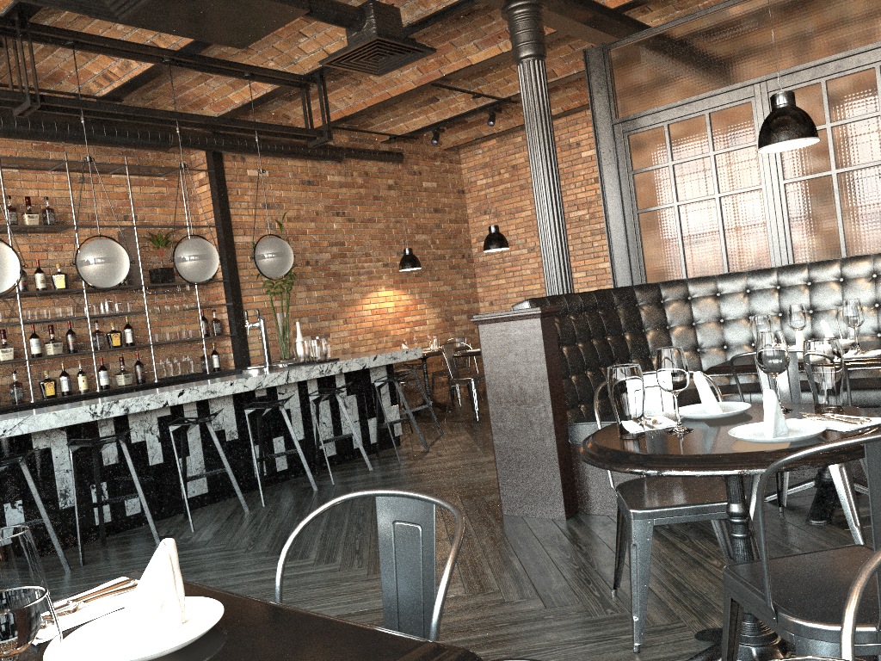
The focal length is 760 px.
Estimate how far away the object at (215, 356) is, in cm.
801.5
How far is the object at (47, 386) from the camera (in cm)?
671.9
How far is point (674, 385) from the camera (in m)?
2.152
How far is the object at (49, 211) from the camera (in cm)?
684.6
